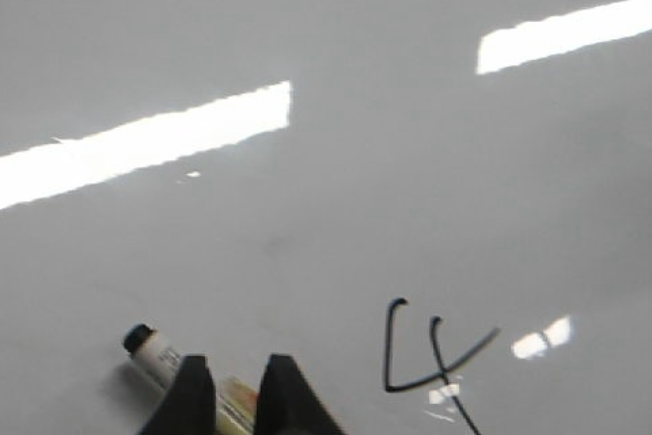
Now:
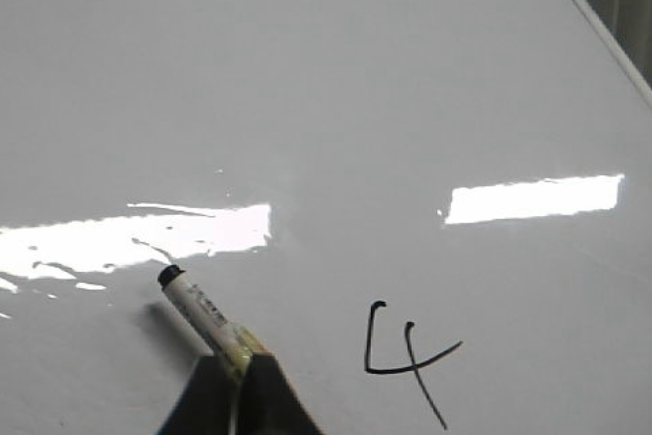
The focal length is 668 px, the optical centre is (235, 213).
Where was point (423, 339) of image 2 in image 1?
[451, 336]
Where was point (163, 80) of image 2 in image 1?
[101, 58]
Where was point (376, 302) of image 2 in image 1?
[395, 300]
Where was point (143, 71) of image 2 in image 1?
[73, 50]
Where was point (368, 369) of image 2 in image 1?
[389, 387]
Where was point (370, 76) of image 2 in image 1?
out of view
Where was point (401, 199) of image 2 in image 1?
[411, 158]
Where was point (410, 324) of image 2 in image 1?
[437, 319]
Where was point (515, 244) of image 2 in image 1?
[552, 188]
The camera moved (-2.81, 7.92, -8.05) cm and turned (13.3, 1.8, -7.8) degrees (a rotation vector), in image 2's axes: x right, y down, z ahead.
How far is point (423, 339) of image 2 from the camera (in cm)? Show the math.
In image 1: (451, 336)
Lens distortion: small
Without the rotation = (451, 336) rotated by (-13.3, -1.8, 7.8) degrees = (413, 534)
Parallax in y = 534 − 339 = 195 px
Pixels from centre = 534 − 213 = 321 px
Depth = (focal length × move down − pixels from centre × move ahead) ÷ parallax = (668 × 7.92 − 321 × (-8.05)) ÷ 195 = (5290.56 − (-2584.05)) ÷ 195 = 7874.61 ÷ 195 = 40.4 cm
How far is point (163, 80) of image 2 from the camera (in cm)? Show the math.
In image 1: (101, 58)
Lens distortion: small
Without the rotation = (101, 58) rotated by (-13.3, -1.8, 7.8) degrees = (95, 197)
Parallax in y = 197 − 80 = 117 px
Pixels from centre = 197 − 213 = -16 px
Depth = (focal length × move down − pixels from centre × move ahead) ÷ parallax = (668 × 7.92 − (-16) × (-8.05)) ÷ 117 = (5290.56 − 128.8) ÷ 117 = 5161.76 ÷ 117 = 44.1 cm
